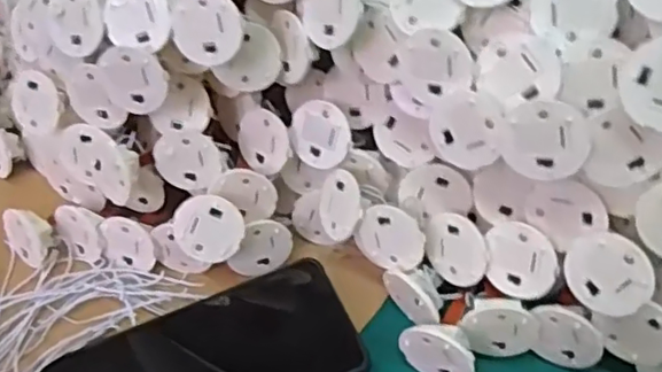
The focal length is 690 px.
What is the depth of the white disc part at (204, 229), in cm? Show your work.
Edge pixels: (171, 226), (245, 226)
True size ≈ 4.1 cm
Size in pixels = 245 - 171 = 74 px
Depth = focal length × true size / size in pixels = 690 × 4.1 / 74 = 38.2 cm
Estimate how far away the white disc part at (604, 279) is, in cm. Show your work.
Edge pixels: (564, 274), (655, 274)
True size ≈ 4.2 cm
Size in pixels = 655 - 564 = 91 px
Depth = focal length × true size / size in pixels = 690 × 4.2 / 91 = 31.8 cm
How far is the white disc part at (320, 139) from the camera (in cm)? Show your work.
Edge pixels: (321, 100), (321, 170)
True size ≈ 4.0 cm
Size in pixels = 170 - 100 = 70 px
Depth = focal length × true size / size in pixels = 690 × 4.0 / 70 = 39.4 cm
